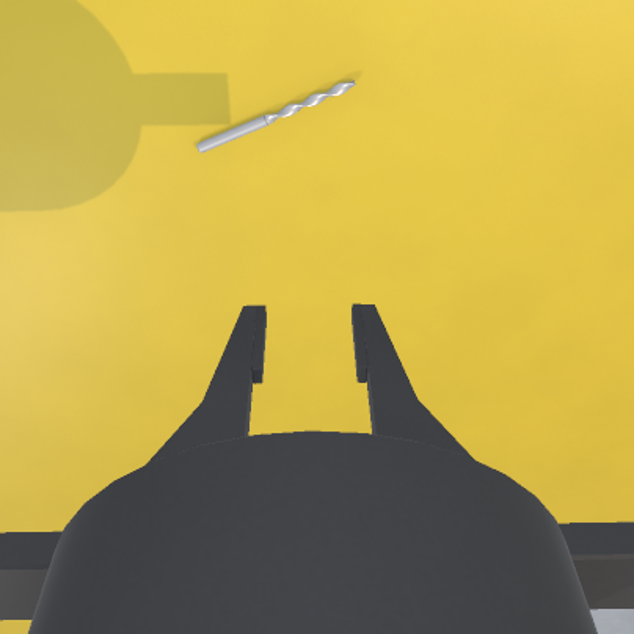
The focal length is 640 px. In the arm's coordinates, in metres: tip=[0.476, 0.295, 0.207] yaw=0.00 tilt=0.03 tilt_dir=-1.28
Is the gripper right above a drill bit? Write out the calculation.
Drill bit: pixel (272, 118)
Spot straight below the gripper: (304, 110)
Error right in the image ≈ -0.012 m
Error up in the image ≈ -0.001 m
Image right, in the arm's axes = (cos(yaw), sin(yaw)) = (cos(0.00), sin(0.00)) = (1.000, 0.000)
Image up, in the arm's axes = (-sin(yaw), cos(yaw)) = (0.000, 1.000)
Move = error right * image right + error up * image up = -0.012 * (1.000, 0.000) + (-0.001) * (0.000, 1.000) = (-0.012, -0.001) m
Goal = tip + move = (0.476, 0.295) + (-0.012, -0.001) = (0.464, 0.294) m
Length of the move = sqrt((-0.012)^2 + (-0.001)^2) = 0.012 m
Lined up (within 0.02 m)? 0.012 < 0.02, so yes
